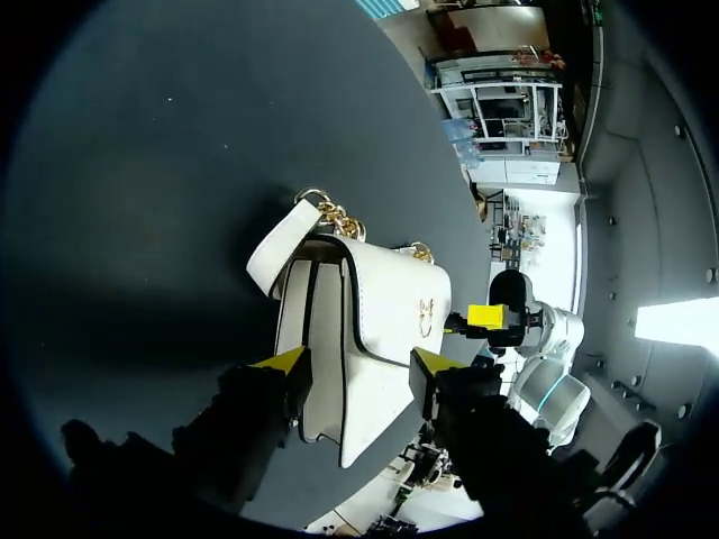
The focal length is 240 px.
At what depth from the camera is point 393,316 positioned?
13.8 centimetres

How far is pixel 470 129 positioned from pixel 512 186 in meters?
2.455

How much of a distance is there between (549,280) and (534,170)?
248.6 centimetres

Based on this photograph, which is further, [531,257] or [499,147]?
[531,257]

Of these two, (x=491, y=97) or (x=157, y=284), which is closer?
(x=157, y=284)

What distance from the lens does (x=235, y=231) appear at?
11.4cm

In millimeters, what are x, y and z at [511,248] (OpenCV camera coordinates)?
(3261, -389, 4335)

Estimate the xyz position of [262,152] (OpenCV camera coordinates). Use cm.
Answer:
(-5.7, -6.7, 12.0)

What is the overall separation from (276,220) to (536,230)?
19.794ft

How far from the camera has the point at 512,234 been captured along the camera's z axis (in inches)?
173.19

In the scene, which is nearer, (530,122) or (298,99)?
(298,99)

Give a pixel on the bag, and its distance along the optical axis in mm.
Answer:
(360, 326), 107 mm

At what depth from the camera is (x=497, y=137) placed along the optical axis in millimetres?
2953

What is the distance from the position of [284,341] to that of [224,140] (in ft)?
0.390

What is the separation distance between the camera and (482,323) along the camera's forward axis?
222mm

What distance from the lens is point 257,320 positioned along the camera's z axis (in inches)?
5.11

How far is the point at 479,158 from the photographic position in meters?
3.000

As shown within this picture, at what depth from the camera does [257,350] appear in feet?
0.428
